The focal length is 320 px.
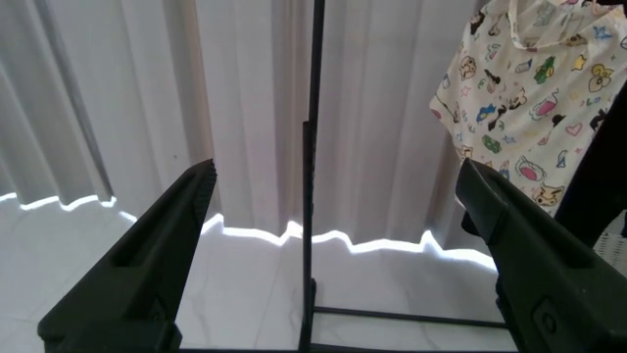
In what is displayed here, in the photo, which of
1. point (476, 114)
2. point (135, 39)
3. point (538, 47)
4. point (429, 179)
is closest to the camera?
point (538, 47)

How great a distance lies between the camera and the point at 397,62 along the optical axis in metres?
1.031

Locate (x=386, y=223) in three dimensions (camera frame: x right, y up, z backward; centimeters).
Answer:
(32.5, -18.4, -135.3)

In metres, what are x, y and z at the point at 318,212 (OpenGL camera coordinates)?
(0.039, -0.138, -1.358)

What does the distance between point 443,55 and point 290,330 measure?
103.6 cm

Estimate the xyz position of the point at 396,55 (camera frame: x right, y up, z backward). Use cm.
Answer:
(27.8, 39.9, -101.9)

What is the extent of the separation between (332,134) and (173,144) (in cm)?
60.5

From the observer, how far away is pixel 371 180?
4.112 ft

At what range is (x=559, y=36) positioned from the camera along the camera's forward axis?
0.551 meters

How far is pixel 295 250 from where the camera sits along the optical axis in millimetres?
1382

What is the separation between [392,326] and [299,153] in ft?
2.322

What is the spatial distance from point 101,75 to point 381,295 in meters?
1.289

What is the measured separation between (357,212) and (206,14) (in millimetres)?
897

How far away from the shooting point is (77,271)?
4.086ft

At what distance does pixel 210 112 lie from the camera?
45.35 inches

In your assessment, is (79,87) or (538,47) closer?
(538,47)

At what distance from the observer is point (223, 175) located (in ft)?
4.237

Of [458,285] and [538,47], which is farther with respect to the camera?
[458,285]

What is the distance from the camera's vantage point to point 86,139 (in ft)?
4.434

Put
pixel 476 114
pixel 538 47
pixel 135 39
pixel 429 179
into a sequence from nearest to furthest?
pixel 538 47
pixel 476 114
pixel 135 39
pixel 429 179

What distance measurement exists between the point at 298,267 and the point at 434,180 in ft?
2.111

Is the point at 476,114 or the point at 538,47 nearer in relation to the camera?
the point at 538,47

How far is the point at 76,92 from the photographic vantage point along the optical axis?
3.989 feet
